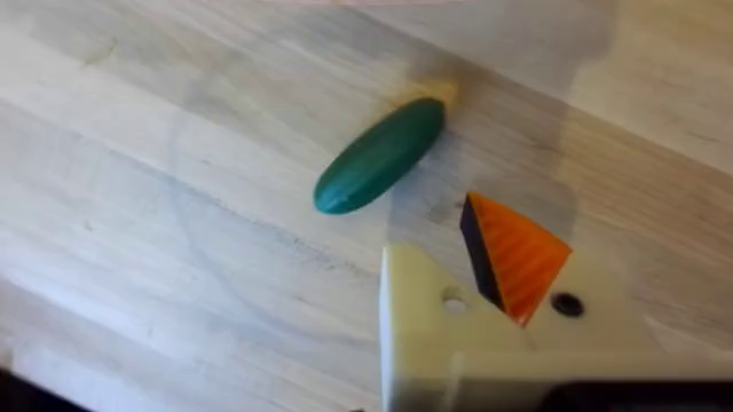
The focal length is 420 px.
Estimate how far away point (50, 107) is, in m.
0.294
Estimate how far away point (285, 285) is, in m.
0.288
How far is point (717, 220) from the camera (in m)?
0.236
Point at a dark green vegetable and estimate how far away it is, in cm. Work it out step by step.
Pixel: (391, 148)
Edges: (319, 210), (442, 103)
Apparent size = √((442 - 319)² + (210 - 103)²) = 163 px
Real size ≈ 9.3 cm
Depth = focal length · real size / apparent size = 420 · 9.3 / 163 = 24.0 cm
